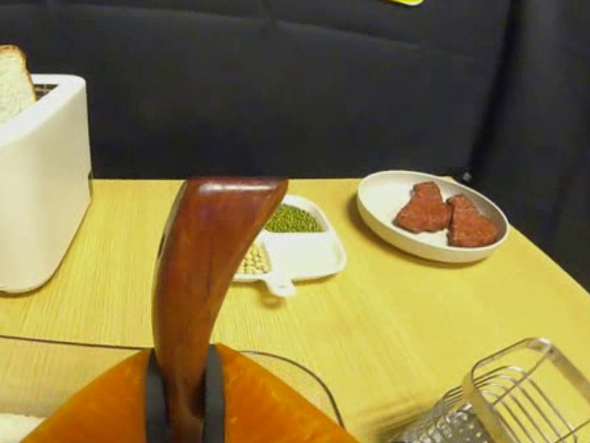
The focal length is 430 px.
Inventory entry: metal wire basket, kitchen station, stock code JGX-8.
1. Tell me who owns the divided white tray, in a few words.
Can't tell from the photo.
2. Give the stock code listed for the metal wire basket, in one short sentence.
The stock code is JGX-8.
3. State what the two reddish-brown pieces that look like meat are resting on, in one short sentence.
They are resting on a round white dish.
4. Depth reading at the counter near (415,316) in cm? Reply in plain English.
The photo places the counter near (415,316) at a depth of 36.4 cm.
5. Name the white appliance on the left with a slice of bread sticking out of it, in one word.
Toaster
